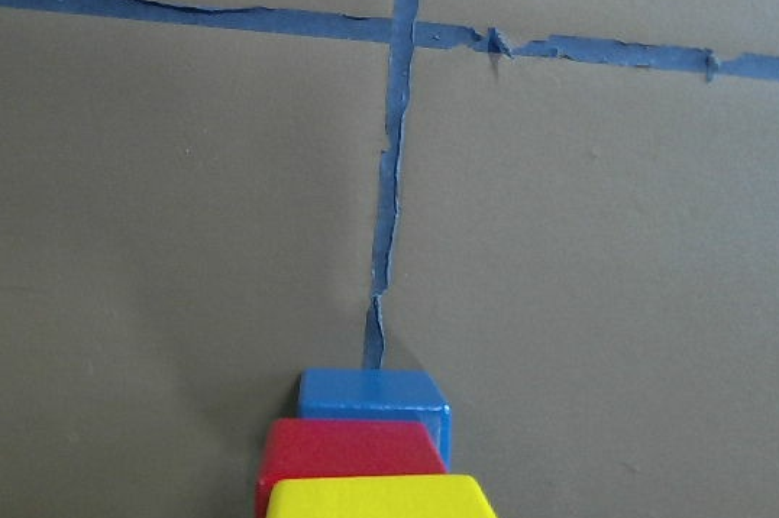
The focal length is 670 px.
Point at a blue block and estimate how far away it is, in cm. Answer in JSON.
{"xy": [391, 400], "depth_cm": 22.3}
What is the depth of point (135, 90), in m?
0.261
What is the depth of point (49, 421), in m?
0.260
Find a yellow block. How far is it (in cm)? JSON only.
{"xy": [430, 511], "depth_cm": 14.7}
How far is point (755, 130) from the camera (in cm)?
26.9
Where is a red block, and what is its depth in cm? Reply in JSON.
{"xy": [304, 449], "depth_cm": 18.3}
